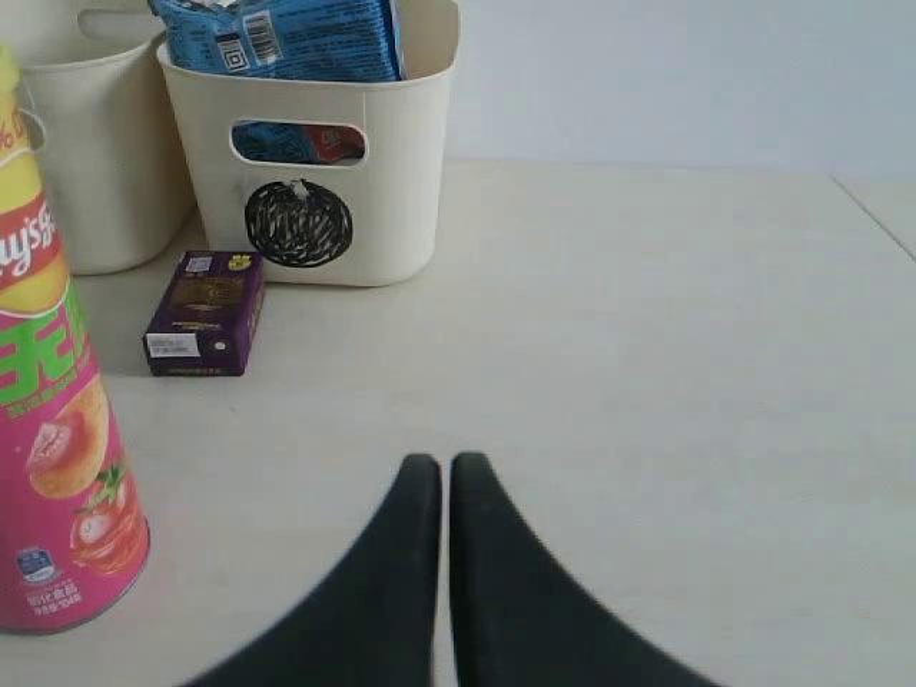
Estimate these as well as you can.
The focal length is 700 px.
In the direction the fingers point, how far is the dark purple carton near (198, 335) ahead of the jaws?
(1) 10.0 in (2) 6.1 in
1
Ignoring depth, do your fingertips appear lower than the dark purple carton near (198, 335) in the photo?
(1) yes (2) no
1
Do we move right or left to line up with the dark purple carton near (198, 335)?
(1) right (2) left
2
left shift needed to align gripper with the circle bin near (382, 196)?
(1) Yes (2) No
1
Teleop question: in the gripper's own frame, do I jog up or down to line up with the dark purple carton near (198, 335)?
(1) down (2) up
1
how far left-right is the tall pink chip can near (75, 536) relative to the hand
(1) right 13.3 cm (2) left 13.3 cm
2
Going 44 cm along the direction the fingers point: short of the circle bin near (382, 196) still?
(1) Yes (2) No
2
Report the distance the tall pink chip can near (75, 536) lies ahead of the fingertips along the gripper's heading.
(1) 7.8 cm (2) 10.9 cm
2
